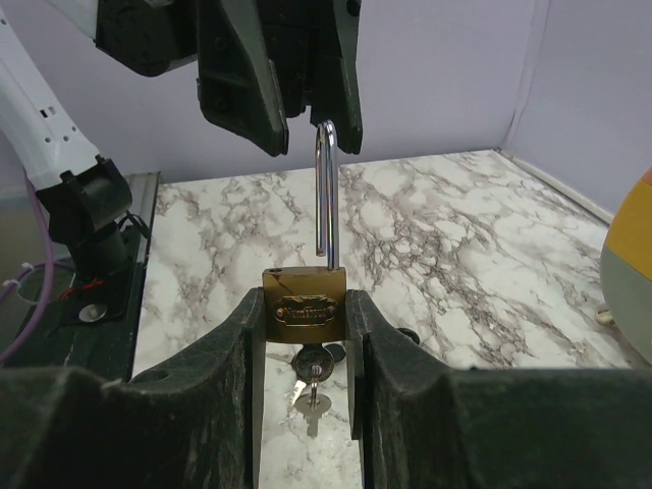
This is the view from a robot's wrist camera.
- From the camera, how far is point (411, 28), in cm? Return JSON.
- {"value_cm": 72.5}
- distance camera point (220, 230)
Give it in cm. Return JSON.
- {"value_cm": 61.9}
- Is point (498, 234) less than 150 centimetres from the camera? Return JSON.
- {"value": true}
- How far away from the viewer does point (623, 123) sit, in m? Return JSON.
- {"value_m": 0.631}
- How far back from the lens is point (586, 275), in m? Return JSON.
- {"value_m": 0.543}
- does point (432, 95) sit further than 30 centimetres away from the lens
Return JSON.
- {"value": true}
